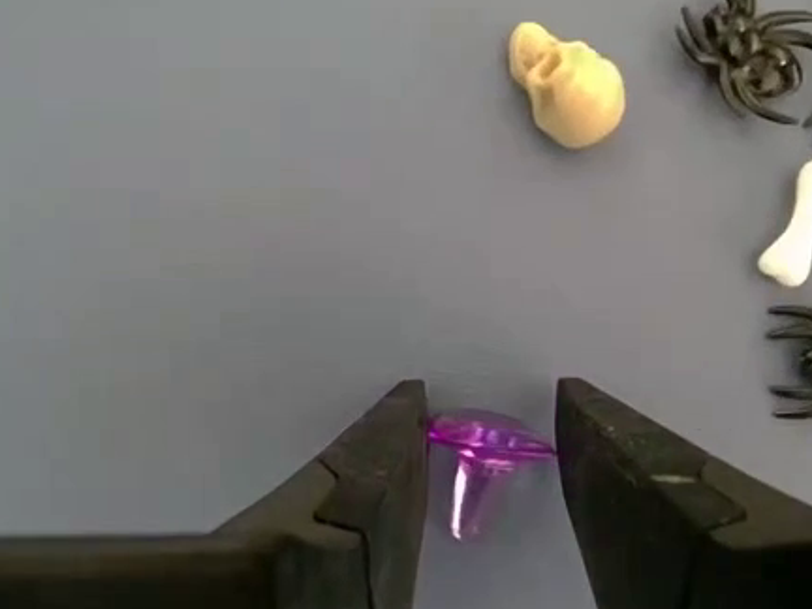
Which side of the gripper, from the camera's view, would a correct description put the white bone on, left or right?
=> right
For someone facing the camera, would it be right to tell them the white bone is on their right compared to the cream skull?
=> no
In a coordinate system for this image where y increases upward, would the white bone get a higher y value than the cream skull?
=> no
